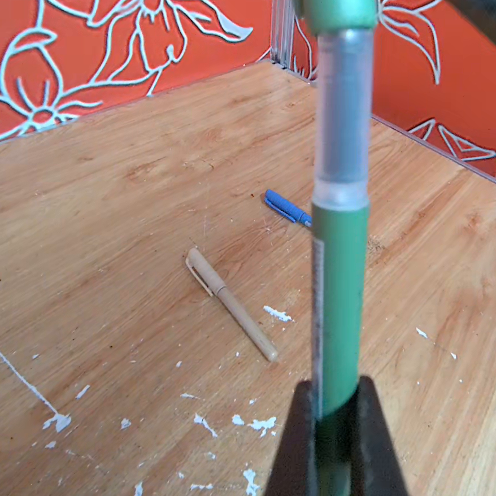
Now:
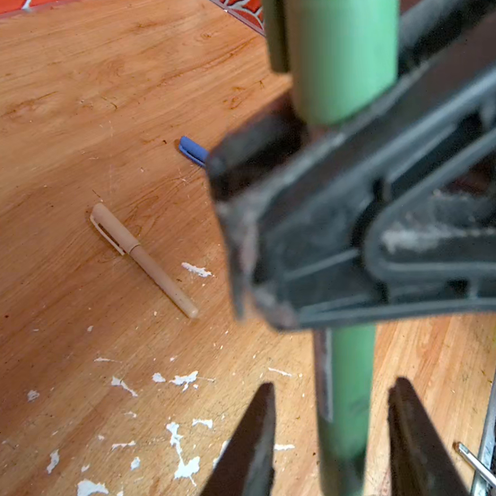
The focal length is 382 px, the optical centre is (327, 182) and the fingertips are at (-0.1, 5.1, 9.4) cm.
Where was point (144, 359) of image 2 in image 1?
[225, 399]
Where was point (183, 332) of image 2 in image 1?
[263, 375]
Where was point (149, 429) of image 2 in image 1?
[226, 473]
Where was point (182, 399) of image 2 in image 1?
[259, 445]
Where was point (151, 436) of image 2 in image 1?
[228, 482]
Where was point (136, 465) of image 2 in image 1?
out of view
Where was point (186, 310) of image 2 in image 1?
[266, 352]
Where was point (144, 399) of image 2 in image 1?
[223, 441]
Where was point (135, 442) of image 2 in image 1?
[213, 486]
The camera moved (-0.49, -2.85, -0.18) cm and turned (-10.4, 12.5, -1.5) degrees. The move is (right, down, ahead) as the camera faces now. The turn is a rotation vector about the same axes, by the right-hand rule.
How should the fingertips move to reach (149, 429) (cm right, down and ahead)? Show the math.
In image 1: (226, 473)
Lens distortion: small
With the camera's turn undone = (226, 473) rotated by (10.4, -12.5, 1.5) degrees = (141, 390)
Disparity in y = 390 - 429 = -39 px
Pixels from centre = 390 - 182 = 208 px
Depth = (focal length * move down - pixels from centre * move ahead) / disparity = (382 * (-2.85) - 208 * (-0.18)) / (-39) = (-1088.7 - (-37.44)) / (-39) = -1051.26 / (-39) = 27.0 cm
Right of the camera ~ -12.6 cm
Down from the camera ~ 16.4 cm
Offset = (right, down, depth) - fingertips = (-12.6, 16.4, 27.0) - (-0.1, 5.1, 9.4) = (-12.5, 11.3, 17.6) cm
Between the fingers? no
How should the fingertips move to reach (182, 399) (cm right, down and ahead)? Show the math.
In image 1: (259, 445)
Lens distortion: small
With the camera's turn undone = (259, 445) rotated by (10.4, -12.5, 1.5) degrees = (174, 363)
Disparity in y = 363 - 399 = -36 px
Pixels from centre = 363 - 182 = 181 px
Depth = (focal length * move down - pixels from centre * move ahead) / disparity = (382 * (-2.85) - 181 * (-0.18)) / (-36) = (-1088.7 - (-32.58)) / (-36) = -1056.12 / (-36) = 29.3 cm
Right of the camera ~ -11.3 cm
Down from the camera ~ 15.6 cm
Offset = (right, down, depth) - fingertips = (-11.3, 15.6, 29.3) - (-0.1, 5.1, 9.4) = (-11.2, 10.5, 19.9) cm
Between the fingers? no
